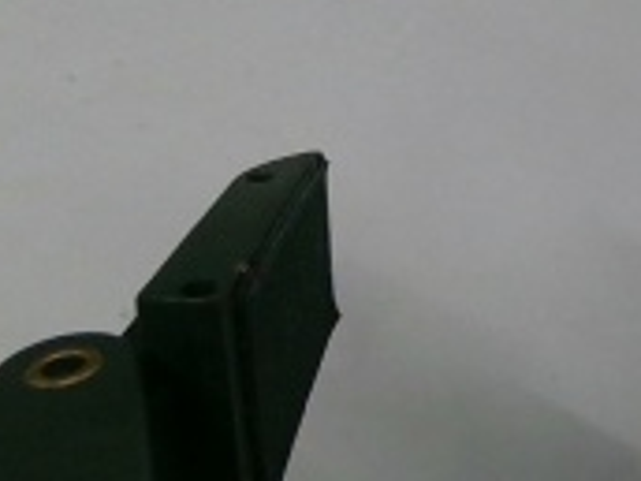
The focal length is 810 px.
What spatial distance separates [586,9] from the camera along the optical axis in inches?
6.95

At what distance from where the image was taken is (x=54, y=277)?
0.470 feet

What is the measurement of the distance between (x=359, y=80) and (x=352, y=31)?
0.053 ft

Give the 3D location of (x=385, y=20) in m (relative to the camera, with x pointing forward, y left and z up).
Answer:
(0.179, -0.015, 0.049)

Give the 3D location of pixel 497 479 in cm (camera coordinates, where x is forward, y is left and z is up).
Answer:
(11.4, -2.5, -3.4)

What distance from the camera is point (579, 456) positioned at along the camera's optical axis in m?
0.114

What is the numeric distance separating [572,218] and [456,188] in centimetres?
2.2

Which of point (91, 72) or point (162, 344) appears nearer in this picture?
point (162, 344)

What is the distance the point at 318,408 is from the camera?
12.4 centimetres

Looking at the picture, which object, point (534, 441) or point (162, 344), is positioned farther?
point (534, 441)

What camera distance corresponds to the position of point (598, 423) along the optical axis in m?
0.117

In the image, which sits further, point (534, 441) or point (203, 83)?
point (203, 83)

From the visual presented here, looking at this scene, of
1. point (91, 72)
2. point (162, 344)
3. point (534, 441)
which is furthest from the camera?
point (91, 72)

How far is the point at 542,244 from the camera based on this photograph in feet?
0.452

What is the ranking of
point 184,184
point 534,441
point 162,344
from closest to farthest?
point 162,344 < point 534,441 < point 184,184

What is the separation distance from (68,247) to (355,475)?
6.4cm

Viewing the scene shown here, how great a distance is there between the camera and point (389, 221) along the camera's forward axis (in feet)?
0.471

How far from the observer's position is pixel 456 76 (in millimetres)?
166

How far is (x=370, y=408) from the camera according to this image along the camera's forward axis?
0.403 ft

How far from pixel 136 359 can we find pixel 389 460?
5.6 cm

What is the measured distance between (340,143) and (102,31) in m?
0.063

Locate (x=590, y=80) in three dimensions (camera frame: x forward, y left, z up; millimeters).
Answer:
(162, -57, 34)

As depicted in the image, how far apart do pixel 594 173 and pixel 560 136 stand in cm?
1.1
